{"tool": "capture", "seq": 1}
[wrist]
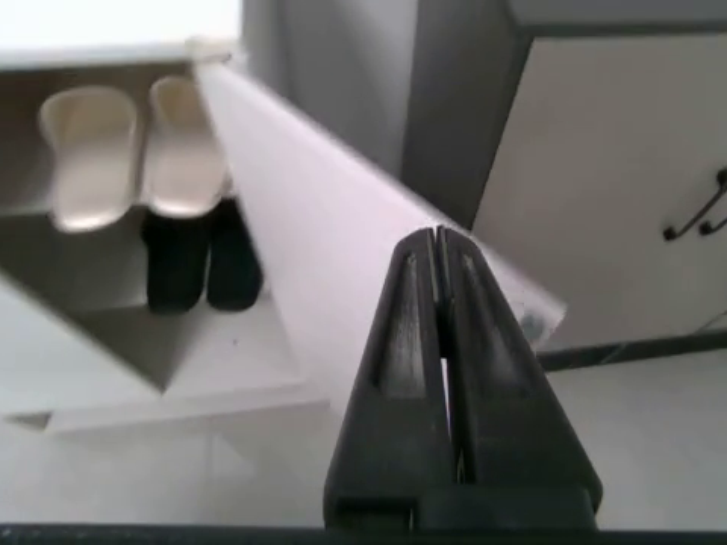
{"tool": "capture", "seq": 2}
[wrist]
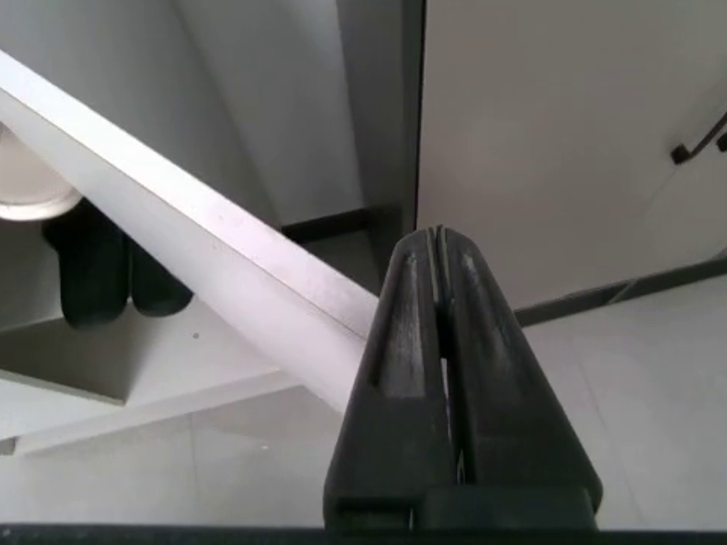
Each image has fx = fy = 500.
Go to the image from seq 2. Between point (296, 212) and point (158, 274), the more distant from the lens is point (296, 212).
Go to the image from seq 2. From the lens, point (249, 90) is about 678 mm away.
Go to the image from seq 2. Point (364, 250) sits 1061 mm from the camera.
